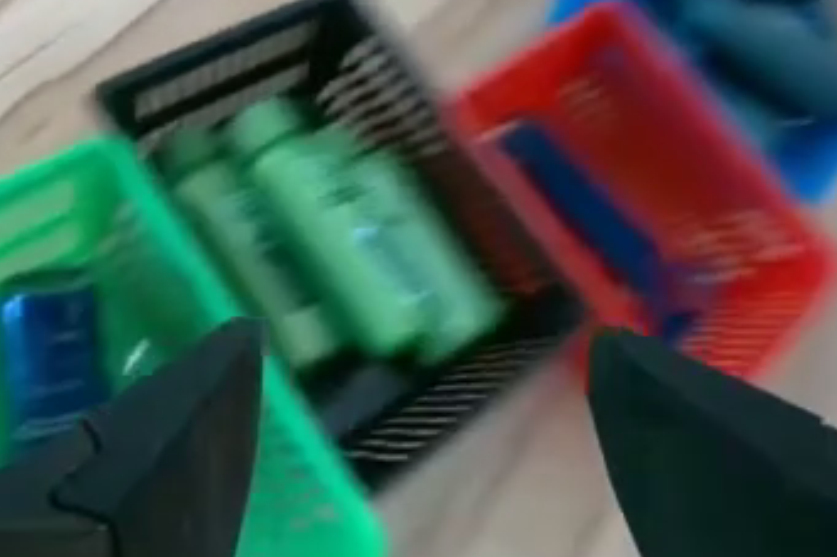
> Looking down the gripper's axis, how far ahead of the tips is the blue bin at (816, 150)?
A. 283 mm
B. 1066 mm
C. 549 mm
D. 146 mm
A
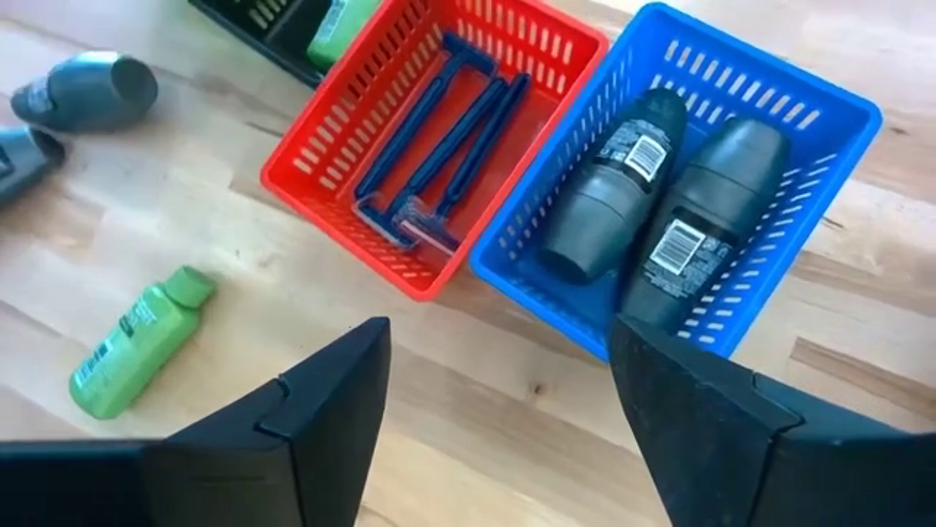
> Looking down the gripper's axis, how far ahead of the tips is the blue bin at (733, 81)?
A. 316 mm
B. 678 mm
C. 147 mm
C
